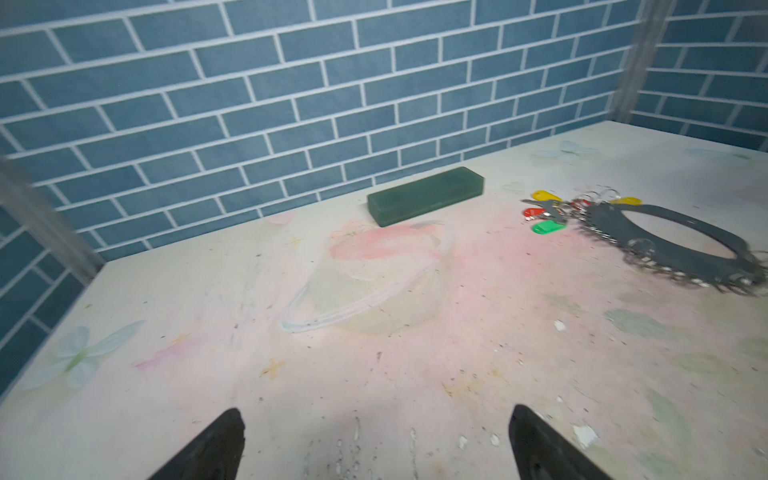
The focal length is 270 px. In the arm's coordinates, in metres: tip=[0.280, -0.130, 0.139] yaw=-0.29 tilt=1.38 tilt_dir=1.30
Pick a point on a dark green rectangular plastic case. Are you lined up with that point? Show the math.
Dark green rectangular plastic case: pixel (403, 202)
Spot straight below the gripper: below the image
Error right in the image ≈ 0.045 m
Error up in the image ≈ 0.355 m
Image right, in the arm's axes = (cos(yaw), sin(yaw)) = (cos(-0.29), sin(-0.29)) = (0.958, -0.286)
Image up, in the arm's axes = (-sin(yaw), cos(yaw)) = (0.286, 0.958)
Move = error right × image right + error up × image up = 0.045 × (0.958, -0.286) + 0.355 × (0.286, 0.958) = (0.145, 0.327) m
New position = tip + move = (0.280, -0.130) + (0.145, 0.327) = (0.425, 0.197) m
Distance to move = √(0.145² + 0.327²) = 0.358 m
Lined up (within 0.02 m)? 0.358 ≥ 0.02, so no
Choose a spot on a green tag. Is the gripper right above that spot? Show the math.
Green tag: pixel (548, 225)
Spot straight below the gripper: below the image
Error right in the image ≈ 0.241 m
Error up in the image ≈ 0.282 m
Image right, in the arm's axes = (cos(yaw), sin(yaw)) = (cos(-0.29), sin(-0.29)) = (0.958, -0.286)
Image up, in the arm's axes = (-sin(yaw), cos(yaw)) = (0.286, 0.958)
Move = error right × image right + error up × image up = 0.241 × (0.958, -0.286) + 0.282 × (0.286, 0.958) = (0.312, 0.201) m
New position = tip + move = (0.280, -0.130) + (0.312, 0.201) = (0.592, 0.071) m
Distance to move = √(0.312² + 0.201²) = 0.371 m
Lined up (within 0.02 m)? 0.371 ≥ 0.02, so no
